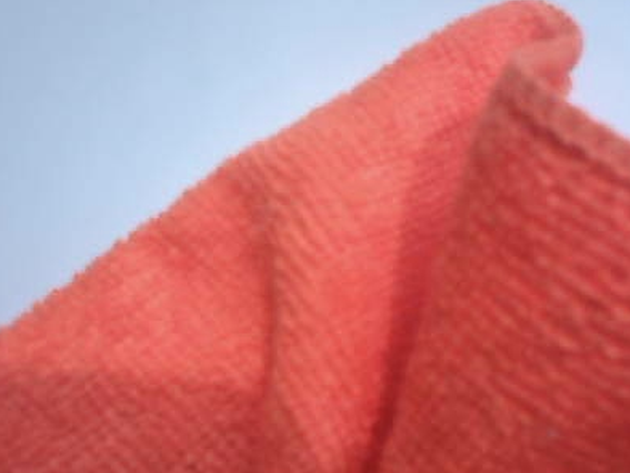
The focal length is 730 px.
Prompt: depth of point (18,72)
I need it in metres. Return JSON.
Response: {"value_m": 0.145}

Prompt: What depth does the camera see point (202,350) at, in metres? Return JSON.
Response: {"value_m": 0.114}

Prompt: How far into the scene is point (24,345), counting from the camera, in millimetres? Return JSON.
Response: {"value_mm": 114}

